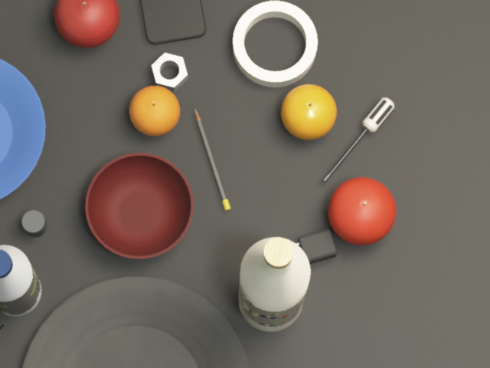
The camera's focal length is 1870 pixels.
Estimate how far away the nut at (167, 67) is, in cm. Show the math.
Real size ≈ 4.7 cm
Endpoints: (164, 54), (174, 91)
Apparent size = sqrt((174 - 164)^2 + (91 - 54)^2) = 38 px
Distance = focal length * real size / apparent size = 1870 * 4.7 / 38 = 231.3 cm
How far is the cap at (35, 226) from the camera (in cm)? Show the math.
Real size ≈ 3.3 cm
Endpoints: (28, 212), (40, 236)
Apparent size = sqrt((40 - 28)^2 + (236 - 212)^2) = 27 px
Distance = focal length * real size / apparent size = 1870 * 3.3 / 27 = 228.6 cm
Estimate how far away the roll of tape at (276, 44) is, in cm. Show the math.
Real size ≈ 10.0 cm
Endpoints: (233, 44), (316, 44)
Apparent size = 316 - 233 = 83 px
Distance = focal length * real size / apparent size = 1870 * 10.0 / 83 = 225.3 cm
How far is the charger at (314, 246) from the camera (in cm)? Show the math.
Real size ≈ 3.4 cm
Endpoints: (311, 233), (319, 261)
Apparent size = sqrt((319 - 311)^2 + (261 - 233)^2) = 29 px
Distance = focal length * real size / apparent size = 1870 * 3.4 / 29 = 219.2 cm
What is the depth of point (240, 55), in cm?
224.1
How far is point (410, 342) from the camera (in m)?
2.19
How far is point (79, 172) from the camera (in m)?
2.23
